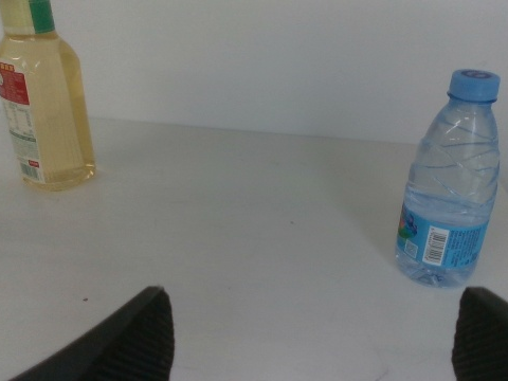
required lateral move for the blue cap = right
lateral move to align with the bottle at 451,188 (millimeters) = 108 right
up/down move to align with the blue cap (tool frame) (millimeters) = 26 up
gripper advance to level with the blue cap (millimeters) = 221
